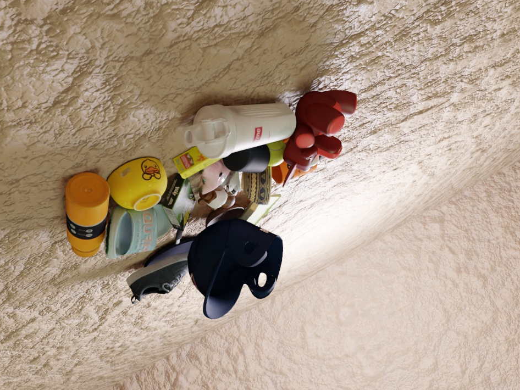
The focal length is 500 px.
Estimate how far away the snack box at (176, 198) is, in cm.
111.3
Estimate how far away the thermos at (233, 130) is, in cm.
92.7
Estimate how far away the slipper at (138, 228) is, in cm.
105.8
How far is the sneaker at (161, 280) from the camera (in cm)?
144.2
